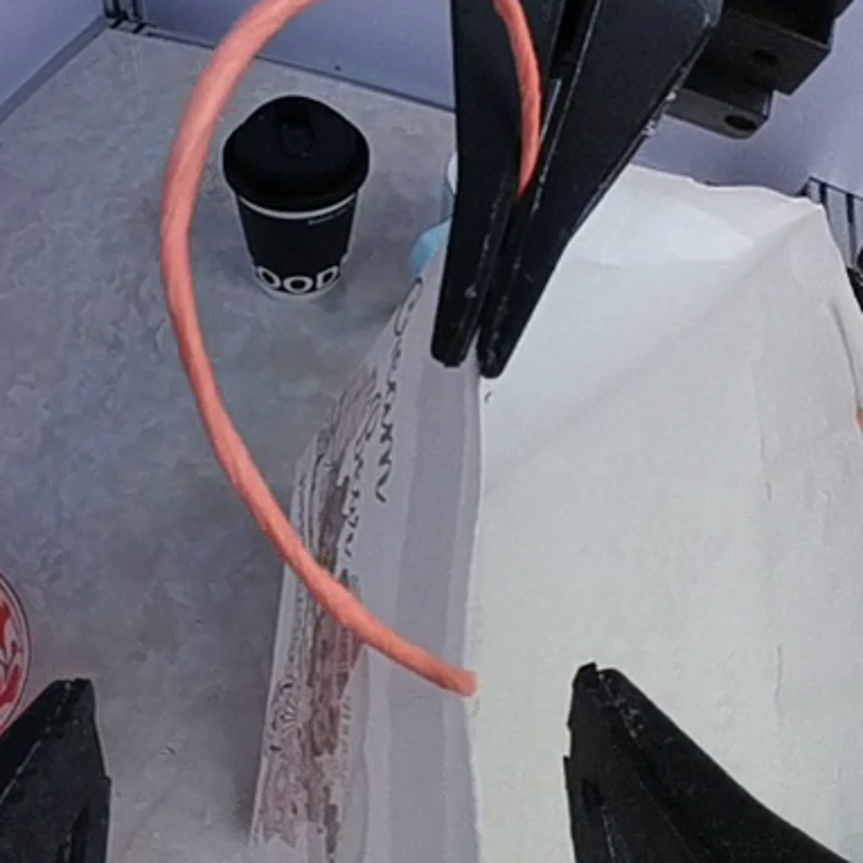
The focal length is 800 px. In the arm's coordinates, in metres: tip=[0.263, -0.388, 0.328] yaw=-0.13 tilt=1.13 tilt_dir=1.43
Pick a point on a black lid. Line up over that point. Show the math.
Black lid: pixel (294, 158)
Going straight down, the gripper lands at: (326, 829)
Error right in the picture: about -0.014 m
Error up in the picture: about 0.346 m
Picture right, in the arm's axes = (cos(yaw), sin(yaw)) = (cos(-0.13), sin(-0.13)) = (0.992, -0.130)
Picture up, in the arm's axes = (-sin(yaw), cos(yaw)) = (0.130, 0.992)
Move = error right * picture right + error up * picture up = -0.014 * (0.992, -0.130) + 0.346 * (0.130, 0.992) = (0.031, 0.345) m
New position = tip + move = (0.263, -0.388) + (0.031, 0.345) = (0.294, -0.043) m
Distance to move = sqrt(0.031^2 + 0.345^2) = 0.346 m
Lined up to begin with (within 0.02 m)? 0.346 >= 0.02, so no
